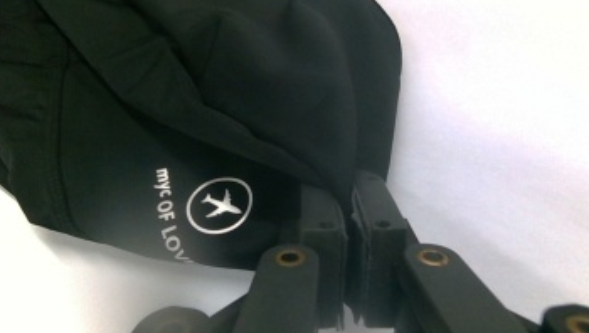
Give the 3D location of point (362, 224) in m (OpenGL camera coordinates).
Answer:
(0.015, -0.013, -0.081)

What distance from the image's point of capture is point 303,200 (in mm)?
90

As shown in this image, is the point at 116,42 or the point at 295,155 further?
the point at 116,42

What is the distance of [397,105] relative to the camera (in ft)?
0.54

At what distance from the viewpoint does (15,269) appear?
142mm

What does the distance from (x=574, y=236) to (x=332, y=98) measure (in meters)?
0.10

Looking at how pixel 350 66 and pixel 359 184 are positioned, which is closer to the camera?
pixel 359 184

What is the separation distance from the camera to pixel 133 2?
0.510 feet

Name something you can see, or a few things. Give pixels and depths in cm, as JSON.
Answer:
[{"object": "printed plane logo", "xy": [219, 204], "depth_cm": 10.3}]

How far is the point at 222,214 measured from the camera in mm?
102

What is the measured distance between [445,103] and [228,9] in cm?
10.3

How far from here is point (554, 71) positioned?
0.17m

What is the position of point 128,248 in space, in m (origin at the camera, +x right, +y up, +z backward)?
(-0.048, -0.023, -0.106)

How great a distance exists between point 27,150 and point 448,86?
0.563 feet

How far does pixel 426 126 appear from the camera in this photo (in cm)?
16.1

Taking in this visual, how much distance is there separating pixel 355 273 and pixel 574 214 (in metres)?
0.10

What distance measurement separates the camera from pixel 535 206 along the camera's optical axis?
0.447ft

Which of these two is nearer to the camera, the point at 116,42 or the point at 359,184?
the point at 359,184
